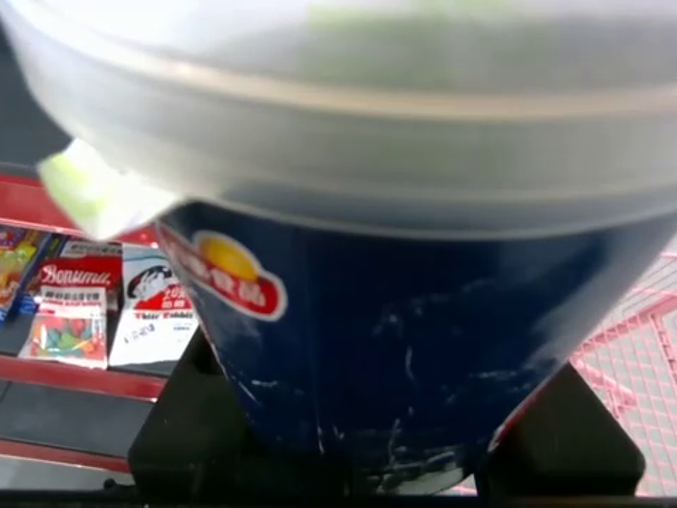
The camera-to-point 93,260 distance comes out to 719 millimeters.
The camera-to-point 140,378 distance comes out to 677 millimeters.
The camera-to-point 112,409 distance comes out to 1014 millimeters.
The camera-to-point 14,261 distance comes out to 713 millimeters.
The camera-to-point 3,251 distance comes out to 718 millimeters.
